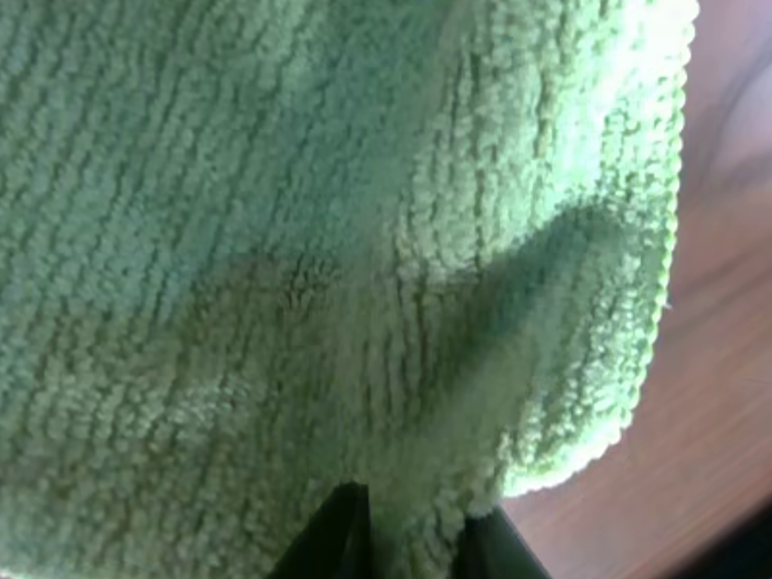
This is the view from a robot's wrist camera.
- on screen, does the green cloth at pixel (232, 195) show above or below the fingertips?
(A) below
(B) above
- (B)
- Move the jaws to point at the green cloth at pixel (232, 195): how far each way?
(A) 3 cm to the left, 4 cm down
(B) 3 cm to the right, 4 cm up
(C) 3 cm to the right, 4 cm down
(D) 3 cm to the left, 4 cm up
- (D)
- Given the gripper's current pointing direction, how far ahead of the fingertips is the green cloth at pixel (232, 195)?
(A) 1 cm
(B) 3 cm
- (B)
